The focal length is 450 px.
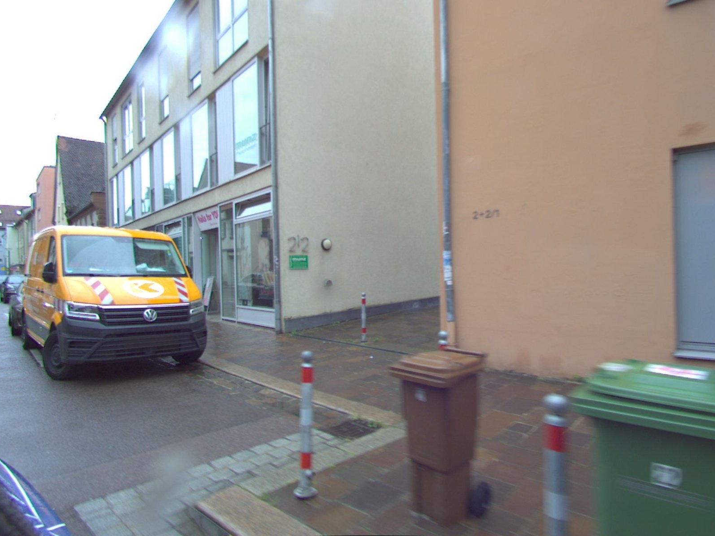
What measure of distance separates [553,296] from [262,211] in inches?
272

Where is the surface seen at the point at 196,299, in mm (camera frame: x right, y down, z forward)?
(-2496, 467, 7024)

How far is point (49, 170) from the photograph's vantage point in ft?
149

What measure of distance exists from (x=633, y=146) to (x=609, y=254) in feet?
4.07

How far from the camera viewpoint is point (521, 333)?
589 centimetres

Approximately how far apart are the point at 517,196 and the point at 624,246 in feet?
4.70

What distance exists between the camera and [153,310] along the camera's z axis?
6478 millimetres

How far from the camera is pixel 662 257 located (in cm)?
487

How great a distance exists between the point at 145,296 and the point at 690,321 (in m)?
6.95

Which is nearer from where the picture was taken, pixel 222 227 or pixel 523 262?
pixel 523 262

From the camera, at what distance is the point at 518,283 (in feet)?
19.4

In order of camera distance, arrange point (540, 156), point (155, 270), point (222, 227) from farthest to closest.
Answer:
point (222, 227) > point (155, 270) > point (540, 156)

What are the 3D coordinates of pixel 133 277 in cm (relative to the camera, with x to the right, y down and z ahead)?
(-338, 14, 688)

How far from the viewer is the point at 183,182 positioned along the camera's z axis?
14.9 m

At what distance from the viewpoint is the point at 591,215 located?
5.31 m

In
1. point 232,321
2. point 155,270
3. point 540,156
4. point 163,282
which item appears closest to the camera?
point 540,156

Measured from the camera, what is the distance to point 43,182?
4544cm

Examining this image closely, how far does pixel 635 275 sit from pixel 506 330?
1687 mm

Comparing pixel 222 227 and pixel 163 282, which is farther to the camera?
pixel 222 227

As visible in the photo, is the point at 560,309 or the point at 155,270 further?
the point at 155,270

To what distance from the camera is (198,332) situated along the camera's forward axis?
22.4 ft

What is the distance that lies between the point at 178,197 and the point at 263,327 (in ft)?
24.5

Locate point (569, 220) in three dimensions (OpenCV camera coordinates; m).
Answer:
(2.64, -0.57, 5.47)
